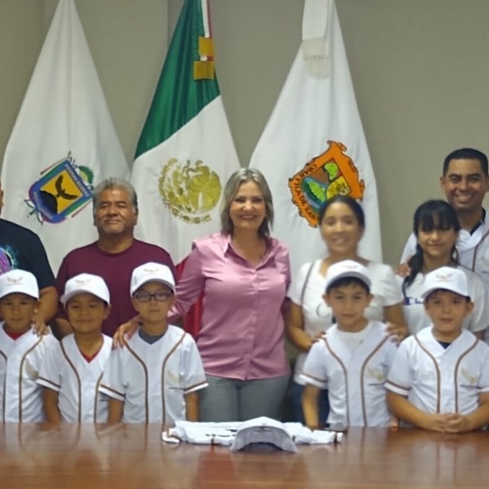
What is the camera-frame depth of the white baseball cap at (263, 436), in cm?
328.1
